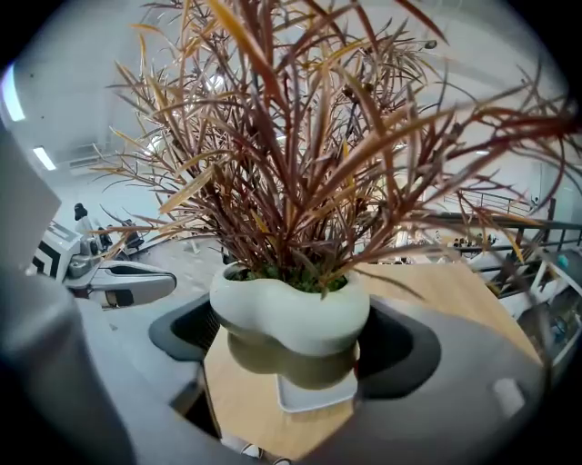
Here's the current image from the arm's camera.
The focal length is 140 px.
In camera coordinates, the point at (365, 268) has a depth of 651 mm.
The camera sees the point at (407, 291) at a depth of 428 mm.
